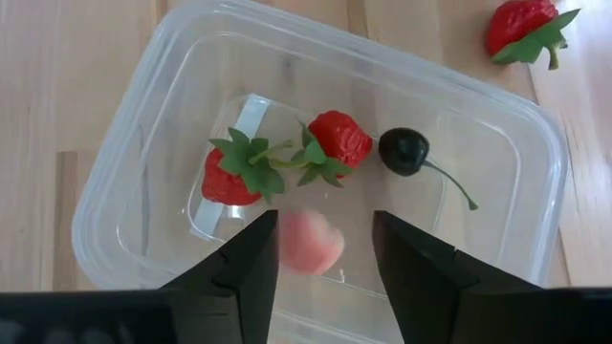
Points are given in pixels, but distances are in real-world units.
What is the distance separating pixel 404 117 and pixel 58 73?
0.195 metres

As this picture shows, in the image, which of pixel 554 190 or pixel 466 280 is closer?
pixel 466 280

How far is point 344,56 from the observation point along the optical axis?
13.4 cm

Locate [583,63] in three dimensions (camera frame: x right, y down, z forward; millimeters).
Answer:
(173, -67, 191)

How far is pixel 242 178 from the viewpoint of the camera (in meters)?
0.136

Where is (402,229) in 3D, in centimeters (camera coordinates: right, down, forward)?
(2.8, 1.7, 9.0)

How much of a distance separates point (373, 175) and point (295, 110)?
0.056 metres

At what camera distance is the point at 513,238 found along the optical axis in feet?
0.421

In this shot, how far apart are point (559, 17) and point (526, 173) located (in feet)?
0.310

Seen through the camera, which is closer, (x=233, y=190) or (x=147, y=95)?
(x=147, y=95)

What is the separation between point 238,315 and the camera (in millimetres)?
56

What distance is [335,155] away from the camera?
0.144 metres

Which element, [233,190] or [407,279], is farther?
[233,190]

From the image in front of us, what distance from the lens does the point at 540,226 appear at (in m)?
0.122

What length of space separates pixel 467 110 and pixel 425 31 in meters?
0.077

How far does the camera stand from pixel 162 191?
166mm

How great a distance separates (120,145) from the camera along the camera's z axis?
4.58 inches
